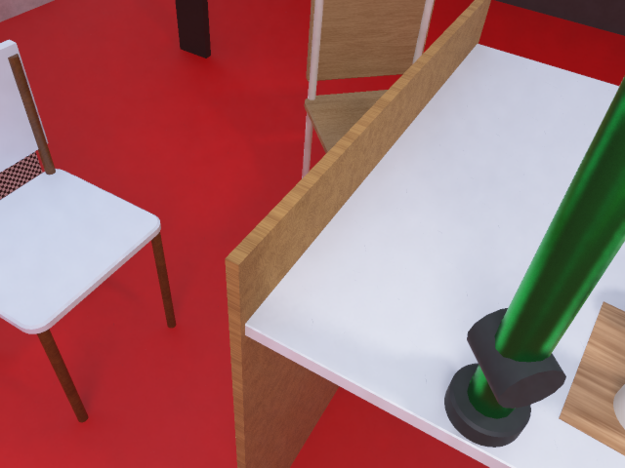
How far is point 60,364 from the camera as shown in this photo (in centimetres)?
136.0

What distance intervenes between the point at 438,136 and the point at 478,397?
62.1cm

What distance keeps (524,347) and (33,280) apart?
1164 millimetres

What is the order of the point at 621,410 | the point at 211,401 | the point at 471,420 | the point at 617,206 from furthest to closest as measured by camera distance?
the point at 211,401 → the point at 621,410 → the point at 471,420 → the point at 617,206

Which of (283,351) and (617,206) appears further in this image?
(283,351)

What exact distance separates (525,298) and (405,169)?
0.548m

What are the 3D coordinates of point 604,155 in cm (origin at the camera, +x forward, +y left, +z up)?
(41.0, -21.4, 5.8)

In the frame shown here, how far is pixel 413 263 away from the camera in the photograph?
87.7 centimetres

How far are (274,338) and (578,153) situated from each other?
0.755 meters

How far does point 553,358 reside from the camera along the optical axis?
586mm

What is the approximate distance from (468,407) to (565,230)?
29.5 centimetres

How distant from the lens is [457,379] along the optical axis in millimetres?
695

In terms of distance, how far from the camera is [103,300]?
1.864m

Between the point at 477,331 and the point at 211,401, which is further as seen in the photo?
the point at 211,401

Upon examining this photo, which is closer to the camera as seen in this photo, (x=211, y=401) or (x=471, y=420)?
(x=471, y=420)

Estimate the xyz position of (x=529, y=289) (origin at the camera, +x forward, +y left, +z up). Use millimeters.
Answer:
(524, -204, -52)

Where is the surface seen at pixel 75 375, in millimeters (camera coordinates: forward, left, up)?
(1663, 705, -423)

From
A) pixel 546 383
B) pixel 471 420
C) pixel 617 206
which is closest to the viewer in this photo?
pixel 617 206

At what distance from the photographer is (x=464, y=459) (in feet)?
5.134

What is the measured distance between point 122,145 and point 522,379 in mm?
2235

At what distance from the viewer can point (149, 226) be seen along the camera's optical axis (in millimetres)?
1481

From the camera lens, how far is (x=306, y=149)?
2.134 meters

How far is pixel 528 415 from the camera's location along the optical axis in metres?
0.668
